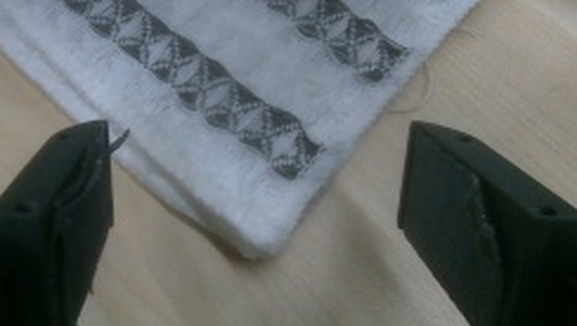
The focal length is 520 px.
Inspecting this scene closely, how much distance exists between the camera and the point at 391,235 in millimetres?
126

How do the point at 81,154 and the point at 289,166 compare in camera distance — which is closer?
the point at 81,154

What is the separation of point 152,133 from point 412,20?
7.7 centimetres

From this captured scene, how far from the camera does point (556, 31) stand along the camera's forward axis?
0.154m

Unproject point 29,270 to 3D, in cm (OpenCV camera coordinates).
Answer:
(-3.3, 1.4, 6.2)

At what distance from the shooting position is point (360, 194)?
12.9 cm

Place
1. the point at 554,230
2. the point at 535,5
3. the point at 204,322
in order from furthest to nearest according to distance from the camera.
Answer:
the point at 535,5, the point at 204,322, the point at 554,230

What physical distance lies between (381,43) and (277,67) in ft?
0.095

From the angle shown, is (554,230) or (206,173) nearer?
(554,230)

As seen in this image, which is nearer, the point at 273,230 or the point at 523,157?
the point at 273,230

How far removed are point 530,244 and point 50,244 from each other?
0.201ft

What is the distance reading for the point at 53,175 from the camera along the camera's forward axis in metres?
0.071

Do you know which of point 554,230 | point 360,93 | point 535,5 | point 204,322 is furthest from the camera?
point 535,5

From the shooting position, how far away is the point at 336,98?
0.438 ft

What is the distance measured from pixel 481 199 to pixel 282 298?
5.4 cm

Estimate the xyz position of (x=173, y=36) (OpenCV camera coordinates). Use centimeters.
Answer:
(-3.1, -3.4, 13.4)

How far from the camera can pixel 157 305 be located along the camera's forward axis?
0.112m

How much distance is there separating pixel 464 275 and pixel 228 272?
0.173ft

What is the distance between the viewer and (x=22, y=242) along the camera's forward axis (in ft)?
0.199

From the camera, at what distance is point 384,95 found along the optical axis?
5.36 inches

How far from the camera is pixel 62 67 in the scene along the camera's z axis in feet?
0.418

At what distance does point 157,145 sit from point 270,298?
0.145 feet

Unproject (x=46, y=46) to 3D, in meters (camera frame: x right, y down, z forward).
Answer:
(-0.065, -0.031, 0.129)
